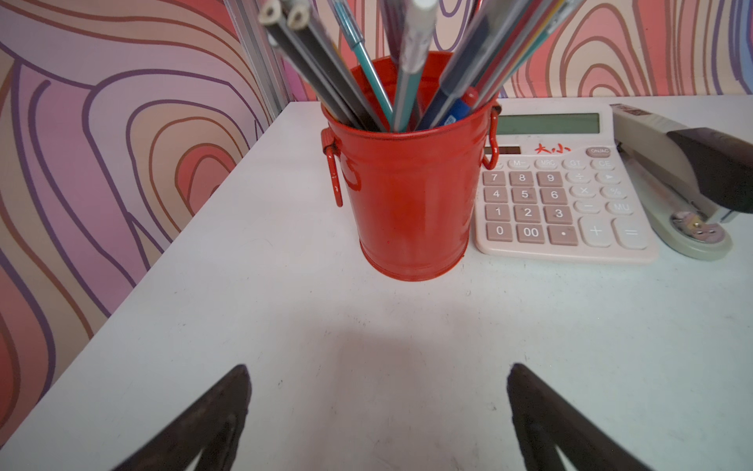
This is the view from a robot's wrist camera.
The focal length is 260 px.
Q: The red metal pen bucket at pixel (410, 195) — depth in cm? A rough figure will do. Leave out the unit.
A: 14
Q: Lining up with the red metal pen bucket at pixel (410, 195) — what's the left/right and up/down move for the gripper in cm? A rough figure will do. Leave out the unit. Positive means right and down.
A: (+2, -4)
